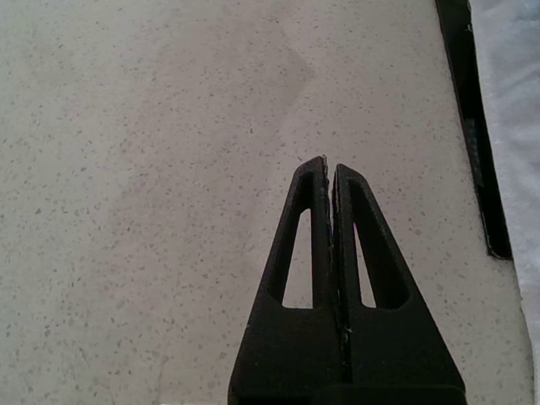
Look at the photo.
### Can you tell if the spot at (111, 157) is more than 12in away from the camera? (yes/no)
yes

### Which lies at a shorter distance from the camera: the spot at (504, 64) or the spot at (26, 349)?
the spot at (26, 349)

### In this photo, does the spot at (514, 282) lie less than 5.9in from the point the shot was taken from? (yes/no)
no

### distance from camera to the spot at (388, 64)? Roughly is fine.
around 16in

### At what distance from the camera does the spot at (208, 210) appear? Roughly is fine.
around 14in

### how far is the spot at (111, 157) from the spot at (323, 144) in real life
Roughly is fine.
around 7in

